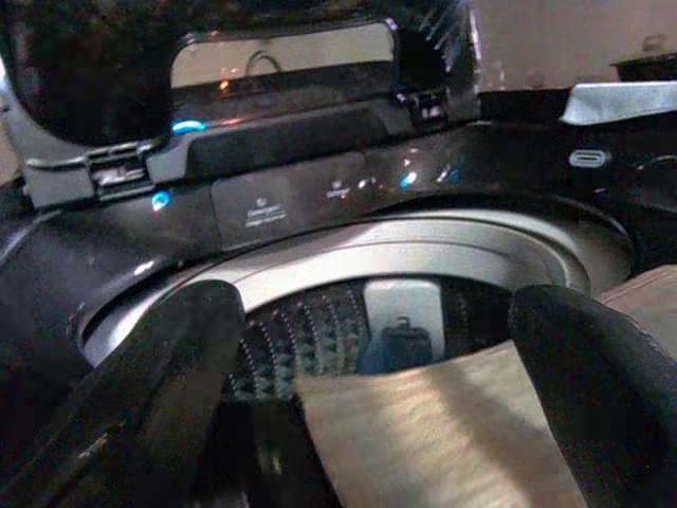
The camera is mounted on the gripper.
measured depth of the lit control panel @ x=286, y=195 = 47.7 cm
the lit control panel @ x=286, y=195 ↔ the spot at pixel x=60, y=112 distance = 21.8 cm
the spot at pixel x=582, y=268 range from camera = 38.1 cm
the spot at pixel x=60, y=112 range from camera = 36.1 cm
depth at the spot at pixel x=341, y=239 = 58.0 cm
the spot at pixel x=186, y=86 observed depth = 40.9 cm
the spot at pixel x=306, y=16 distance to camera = 41.4 cm
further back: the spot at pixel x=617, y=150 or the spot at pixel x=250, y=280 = the spot at pixel x=250, y=280
